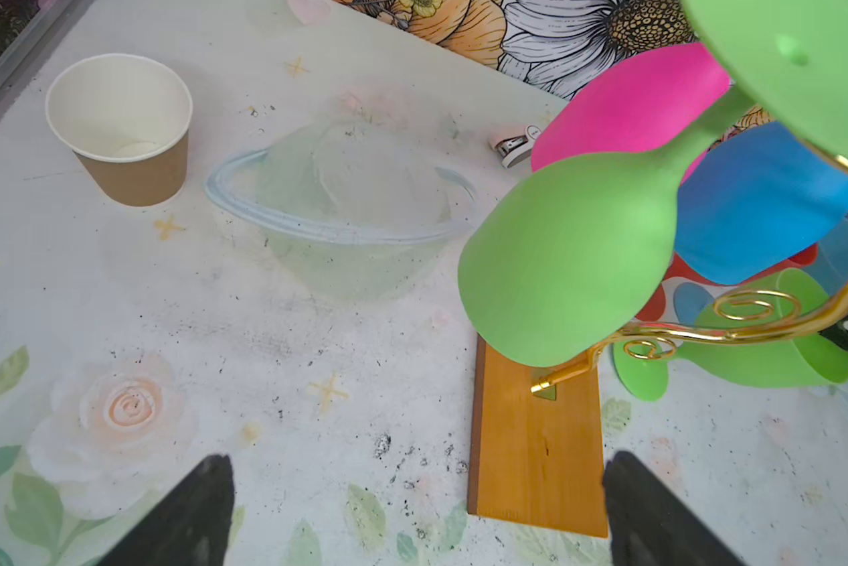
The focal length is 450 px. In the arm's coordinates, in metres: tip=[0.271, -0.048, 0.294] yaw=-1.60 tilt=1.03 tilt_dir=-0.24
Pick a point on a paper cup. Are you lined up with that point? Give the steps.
Paper cup: pixel (121, 130)
Going straight down, the gripper lands at: (287, 504)
Error right in the picture ~ -0.167 m
Error up in the picture ~ 0.247 m
Picture right, in the arm's axes = (cos(yaw), sin(yaw)) = (cos(-1.60), sin(-1.60)) = (-0.029, -1.000)
Picture up, in the arm's axes = (-sin(yaw), cos(yaw)) = (1.000, -0.029)
Move = error right * picture right + error up * picture up = -0.167 * (-0.029, -1.000) + 0.247 * (1.000, -0.029) = (0.252, 0.160) m
Target = tip + move = (0.271, -0.048) + (0.252, 0.160) = (0.523, 0.112) m
Distance to move = sqrt(0.252**2 + 0.160**2) = 0.299 m
Lined up (within 0.02 m)? 0.299 >= 0.02, so no
